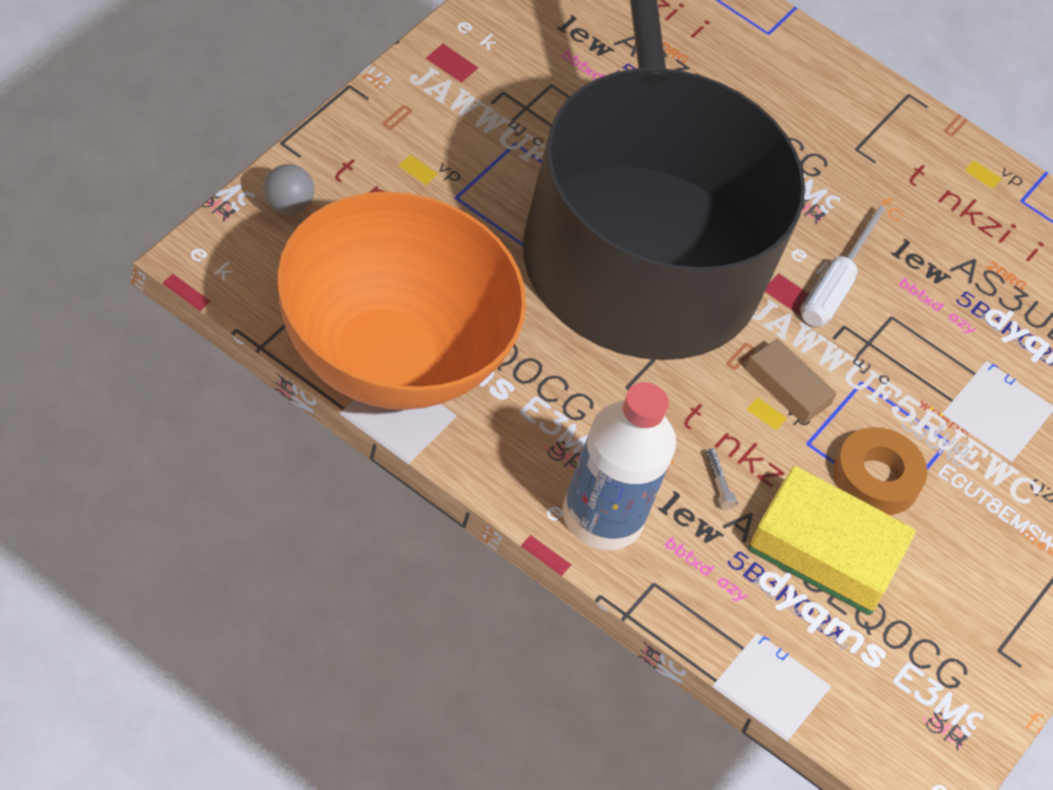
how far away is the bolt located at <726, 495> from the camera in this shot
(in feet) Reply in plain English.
6.7 feet from the camera.
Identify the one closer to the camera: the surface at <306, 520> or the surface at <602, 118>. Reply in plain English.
The surface at <602, 118> is closest.
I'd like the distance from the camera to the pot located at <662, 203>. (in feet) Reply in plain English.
The camera is 7.2 feet from the pot located at <662, 203>.
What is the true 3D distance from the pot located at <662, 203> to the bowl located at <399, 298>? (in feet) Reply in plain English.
About 0.8 feet, straight-line.
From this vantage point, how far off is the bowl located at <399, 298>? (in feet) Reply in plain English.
The bowl located at <399, 298> sits about 6.8 feet away.
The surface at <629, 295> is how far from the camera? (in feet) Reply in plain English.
Approximately 6.7 feet.
